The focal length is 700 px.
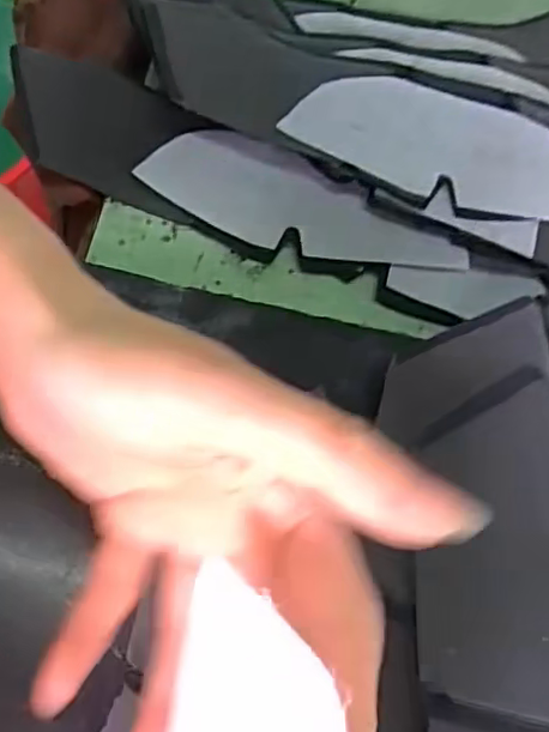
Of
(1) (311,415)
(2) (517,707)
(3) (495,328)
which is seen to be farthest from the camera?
(3) (495,328)

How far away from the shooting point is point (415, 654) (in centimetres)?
25.7

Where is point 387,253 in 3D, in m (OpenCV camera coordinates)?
(0.051, -0.053, 0.371)

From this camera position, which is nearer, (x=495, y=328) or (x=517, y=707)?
(x=517, y=707)

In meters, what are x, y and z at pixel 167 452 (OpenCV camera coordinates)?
(-0.027, 0.021, 0.165)

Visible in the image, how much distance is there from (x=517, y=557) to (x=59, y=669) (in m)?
0.178

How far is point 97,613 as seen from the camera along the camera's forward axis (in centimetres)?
19.7

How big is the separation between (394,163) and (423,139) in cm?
2.1

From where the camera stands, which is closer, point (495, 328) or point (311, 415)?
point (311, 415)

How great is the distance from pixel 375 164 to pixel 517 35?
168 mm

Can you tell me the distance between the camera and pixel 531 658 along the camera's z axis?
0.860ft

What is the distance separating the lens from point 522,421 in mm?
302

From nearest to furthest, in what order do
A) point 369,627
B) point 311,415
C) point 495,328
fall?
point 311,415
point 369,627
point 495,328

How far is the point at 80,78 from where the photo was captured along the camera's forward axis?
383 millimetres

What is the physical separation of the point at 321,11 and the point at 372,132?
10.1 cm

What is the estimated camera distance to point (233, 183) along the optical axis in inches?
14.46

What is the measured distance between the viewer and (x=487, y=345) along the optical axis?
12.27 inches

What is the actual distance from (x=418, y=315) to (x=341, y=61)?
142mm

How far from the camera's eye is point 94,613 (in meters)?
0.196

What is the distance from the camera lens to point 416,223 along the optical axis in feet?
1.234

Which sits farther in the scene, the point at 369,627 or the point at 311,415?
the point at 369,627

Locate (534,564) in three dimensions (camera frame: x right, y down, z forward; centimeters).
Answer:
(9.4, 7.7, 28.1)
